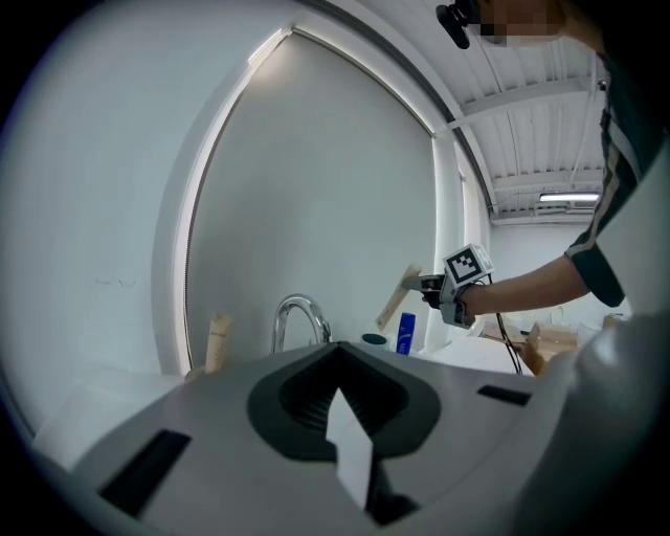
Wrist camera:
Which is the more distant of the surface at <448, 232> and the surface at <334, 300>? the surface at <448, 232>
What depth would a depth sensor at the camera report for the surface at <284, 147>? 0.451m
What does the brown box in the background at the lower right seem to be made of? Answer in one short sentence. It seems to be made of cardboard.
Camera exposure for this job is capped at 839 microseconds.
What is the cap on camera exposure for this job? 839 microseconds
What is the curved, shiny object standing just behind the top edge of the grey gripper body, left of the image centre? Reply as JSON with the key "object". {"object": "faucet"}
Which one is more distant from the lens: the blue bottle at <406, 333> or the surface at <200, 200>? the blue bottle at <406, 333>
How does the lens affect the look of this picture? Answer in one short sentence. The wide fisheye lens bends straight lines and leaves dark corners around the view.
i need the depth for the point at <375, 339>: 0.449m
